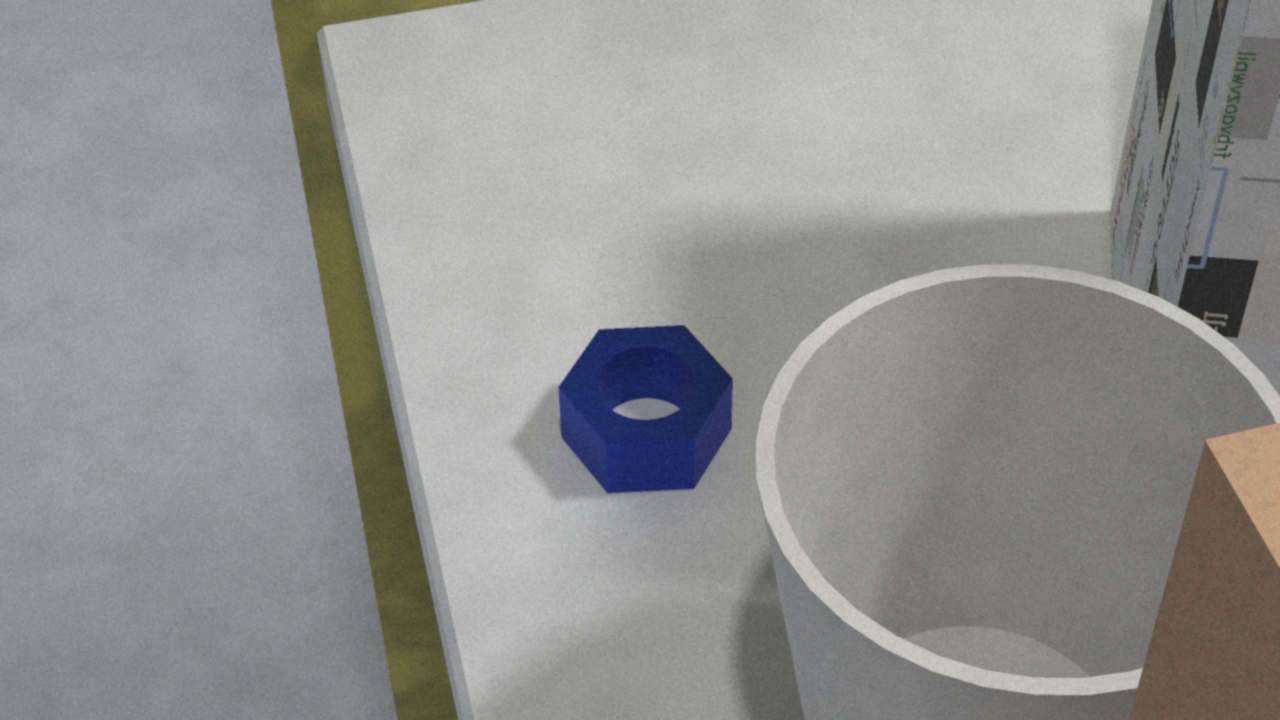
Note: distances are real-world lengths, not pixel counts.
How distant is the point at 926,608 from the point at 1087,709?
0.10 m

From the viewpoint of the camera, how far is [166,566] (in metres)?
1.48

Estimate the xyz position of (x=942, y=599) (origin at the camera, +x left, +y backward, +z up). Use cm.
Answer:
(-5.9, -43.6, -4.7)

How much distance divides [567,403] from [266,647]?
39.78 inches

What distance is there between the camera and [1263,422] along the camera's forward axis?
36.7 centimetres

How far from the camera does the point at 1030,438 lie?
0.41 meters

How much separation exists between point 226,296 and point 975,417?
1.29 m

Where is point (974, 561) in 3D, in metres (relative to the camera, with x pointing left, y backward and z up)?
(-0.065, -0.430, -0.039)

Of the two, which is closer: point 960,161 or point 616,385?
point 616,385

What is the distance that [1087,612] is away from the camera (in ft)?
1.40

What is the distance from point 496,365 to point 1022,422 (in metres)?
0.14

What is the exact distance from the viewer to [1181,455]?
15.37 inches

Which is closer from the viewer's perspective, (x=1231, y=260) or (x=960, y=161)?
(x=1231, y=260)

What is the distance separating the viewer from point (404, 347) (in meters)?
0.50

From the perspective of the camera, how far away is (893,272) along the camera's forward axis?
0.51 m

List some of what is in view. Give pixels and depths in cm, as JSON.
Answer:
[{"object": "nut", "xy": [646, 375], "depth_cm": 48.2}]

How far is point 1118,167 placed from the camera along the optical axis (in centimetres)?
53.5

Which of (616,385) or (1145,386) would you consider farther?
(616,385)
